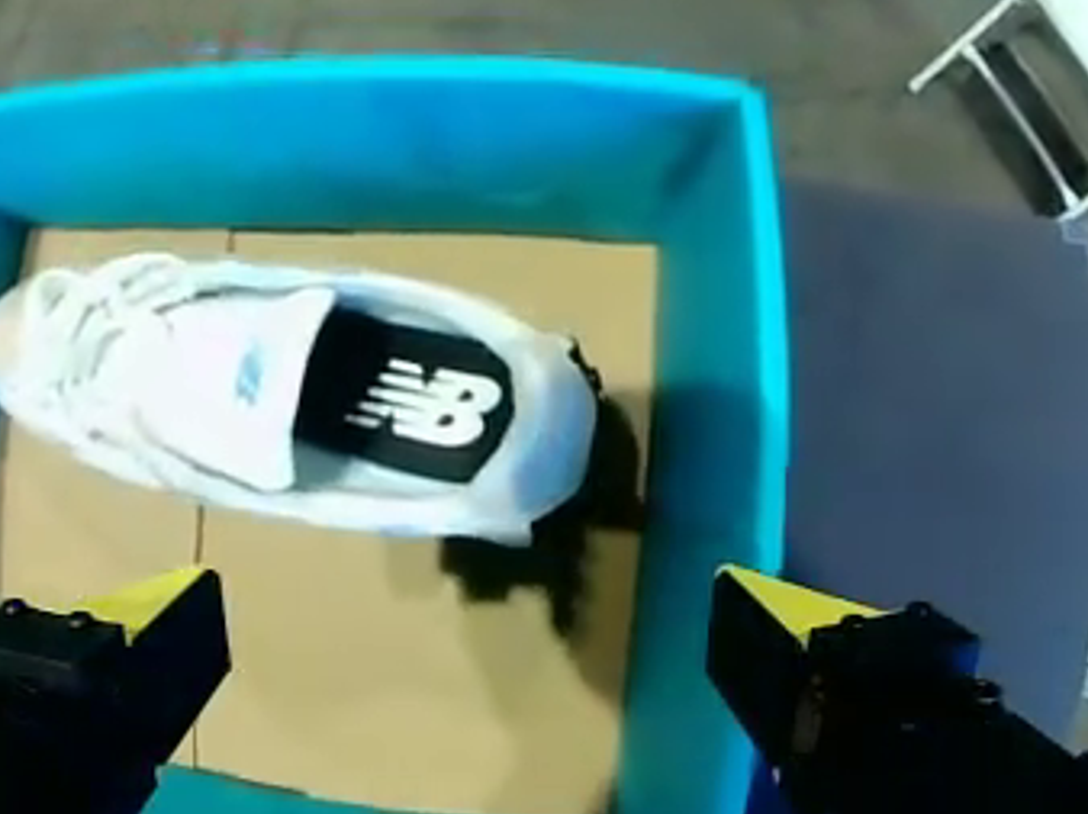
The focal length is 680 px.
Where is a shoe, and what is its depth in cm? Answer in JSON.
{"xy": [281, 397], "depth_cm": 19.7}
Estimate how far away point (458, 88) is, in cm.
19.9
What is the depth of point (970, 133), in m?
1.156
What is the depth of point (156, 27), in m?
1.314
